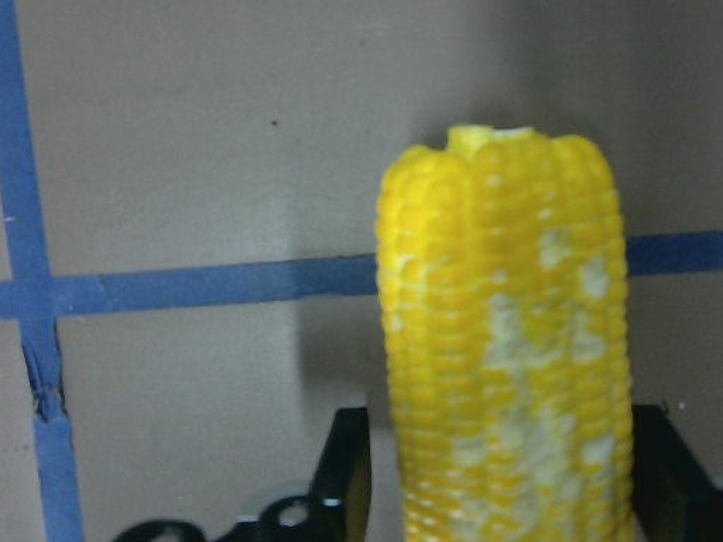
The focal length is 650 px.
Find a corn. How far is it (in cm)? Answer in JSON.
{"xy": [502, 246], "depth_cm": 11.4}
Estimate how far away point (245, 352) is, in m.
0.17
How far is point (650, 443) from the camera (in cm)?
13.5
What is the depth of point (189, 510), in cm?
17.3
